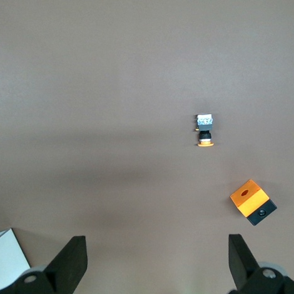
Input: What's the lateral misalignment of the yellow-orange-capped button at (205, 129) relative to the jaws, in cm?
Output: Roughly 9 cm to the right for the yellow-orange-capped button at (205, 129).
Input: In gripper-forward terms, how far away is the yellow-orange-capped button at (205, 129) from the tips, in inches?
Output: Around 16 in to go.
